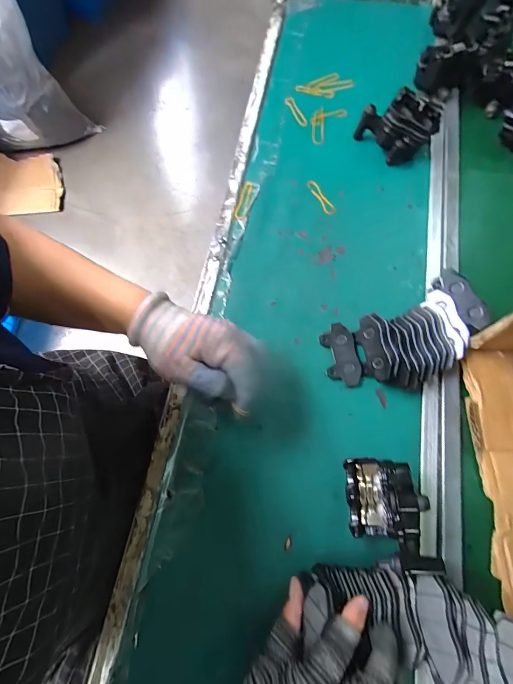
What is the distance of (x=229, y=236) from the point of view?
16.44 inches

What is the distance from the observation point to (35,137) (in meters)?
1.37

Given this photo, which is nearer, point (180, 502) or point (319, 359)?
point (180, 502)

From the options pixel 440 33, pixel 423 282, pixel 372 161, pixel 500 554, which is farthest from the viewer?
pixel 440 33

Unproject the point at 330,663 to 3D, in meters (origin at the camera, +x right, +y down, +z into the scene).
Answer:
(0.054, 0.235, 0.231)

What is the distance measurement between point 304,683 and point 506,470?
27.3cm

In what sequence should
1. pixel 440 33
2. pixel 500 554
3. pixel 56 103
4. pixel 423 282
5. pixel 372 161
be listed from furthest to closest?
pixel 56 103
pixel 440 33
pixel 372 161
pixel 423 282
pixel 500 554

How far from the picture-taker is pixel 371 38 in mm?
551

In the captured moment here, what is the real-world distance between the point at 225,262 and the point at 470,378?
1.056ft

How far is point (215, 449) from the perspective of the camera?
13.41 inches

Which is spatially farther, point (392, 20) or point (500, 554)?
point (392, 20)

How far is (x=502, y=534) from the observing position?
0.31m

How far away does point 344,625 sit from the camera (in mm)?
246

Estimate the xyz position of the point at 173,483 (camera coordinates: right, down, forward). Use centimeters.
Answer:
(-8.7, 14.7, 32.8)

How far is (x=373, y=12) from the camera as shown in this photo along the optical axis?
55.9 centimetres

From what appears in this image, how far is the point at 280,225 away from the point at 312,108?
0.744 feet

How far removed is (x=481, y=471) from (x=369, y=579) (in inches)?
6.44

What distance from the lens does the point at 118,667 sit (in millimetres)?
283

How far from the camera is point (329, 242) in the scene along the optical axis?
16.59 inches

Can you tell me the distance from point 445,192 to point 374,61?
1.026ft

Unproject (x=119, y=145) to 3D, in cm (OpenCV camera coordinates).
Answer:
(-64.2, -91.9, 147.6)

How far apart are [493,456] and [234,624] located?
31.0 centimetres
